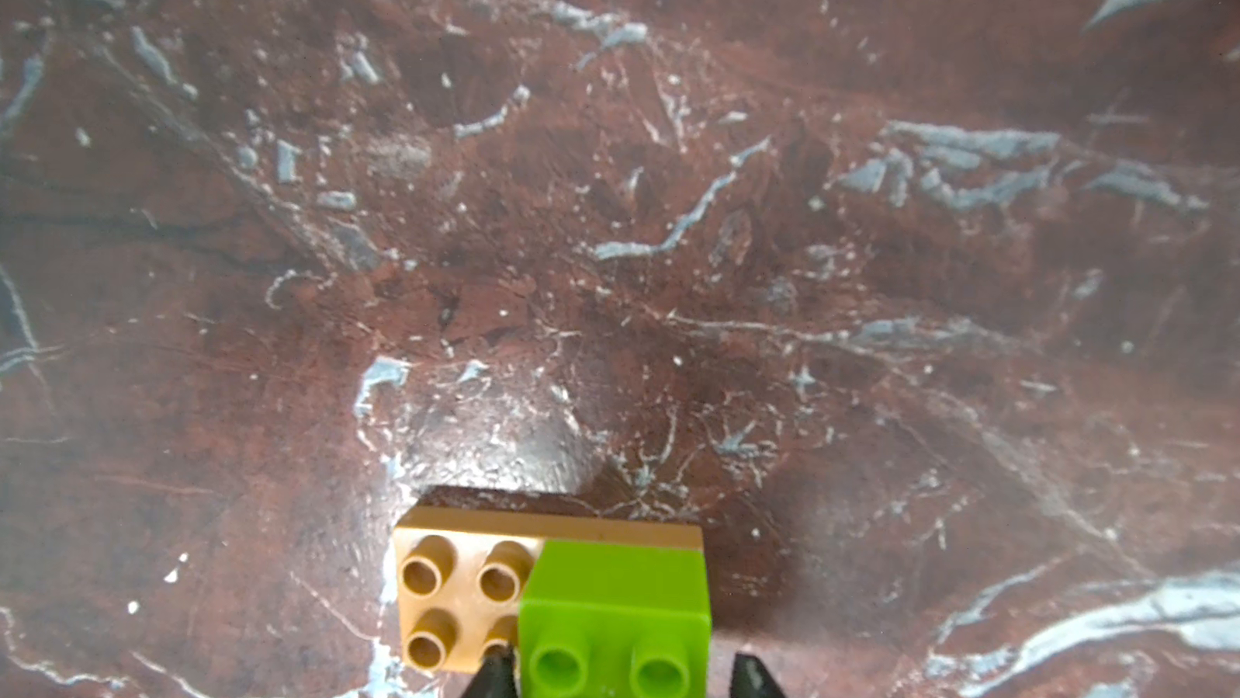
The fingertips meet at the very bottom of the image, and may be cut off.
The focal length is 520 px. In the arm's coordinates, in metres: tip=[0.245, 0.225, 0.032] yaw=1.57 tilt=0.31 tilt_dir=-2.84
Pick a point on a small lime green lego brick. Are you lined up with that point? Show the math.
Small lime green lego brick: at (616, 651)
Going straight down, the gripper lands at: (622, 681)
Gap right in the picture ≈ 0.000 m
Gap up in the picture ≈ 0.010 m
Picture right, in the arm's axes = (cos(yaw), sin(yaw)) = (cos(1.57), sin(1.57)) = (0.001, 1.000)
Picture up, in the arm's axes = (-sin(yaw), cos(yaw)) = (-1.000, 0.001)
Move = gap right × picture right + gap up × picture up = 0.000 × (0.001, 1.000) + 0.010 × (-1.000, 0.001) = (-0.010, 0.000) m
Target = tip + move = (0.245, 0.225) + (-0.010, 0.000) = (0.235, 0.225) m
Length of the move = √((-0.010)² + 0.000²) = 0.010 m
Lined up (within 0.02 m)? 0.010 < 0.02, so yes
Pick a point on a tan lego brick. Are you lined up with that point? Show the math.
Tan lego brick: at (449, 595)
Going straight down, the gripper lands at: (622, 681)
Gap right in the picture ≈ -0.037 m
Gap up in the picture ≈ 0.007 m
Picture right, in the arm's axes = (cos(yaw), sin(yaw)) = (cos(1.57), sin(1.57)) = (0.001, 1.000)
Picture up, in the arm's axes = (-sin(yaw), cos(yaw)) = (-1.000, 0.001)
Move = gap right × picture right + gap up × picture up = -0.037 × (0.001, 1.000) + 0.007 × (-1.000, 0.001) = (-0.007, -0.037) m
Target = tip + move = (0.245, 0.225) + (-0.007, -0.037) = (0.238, 0.188) m
Length of the move = √((-0.007)² + (-0.037)²) = 0.038 m
Lined up (within 0.02 m)? 0.038 ≥ 0.02, so no
